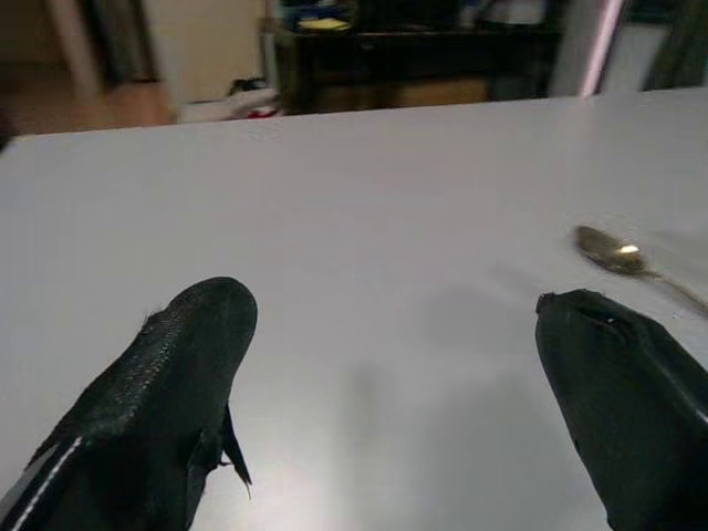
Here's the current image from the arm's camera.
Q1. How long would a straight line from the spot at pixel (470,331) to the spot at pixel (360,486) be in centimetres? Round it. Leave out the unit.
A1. 12

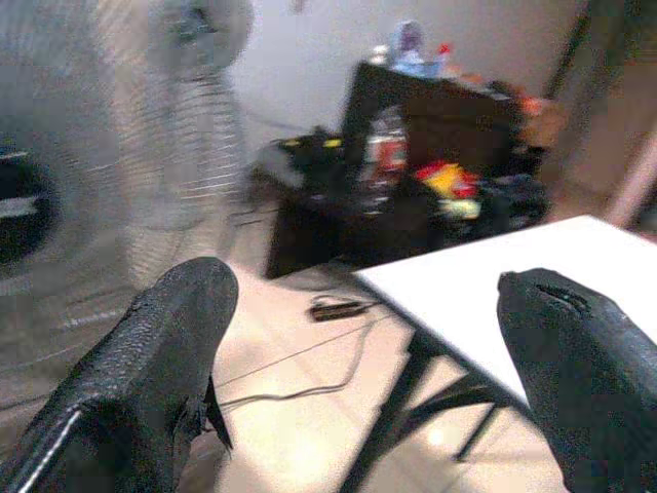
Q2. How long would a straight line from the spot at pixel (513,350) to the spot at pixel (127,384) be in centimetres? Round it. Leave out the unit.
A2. 8

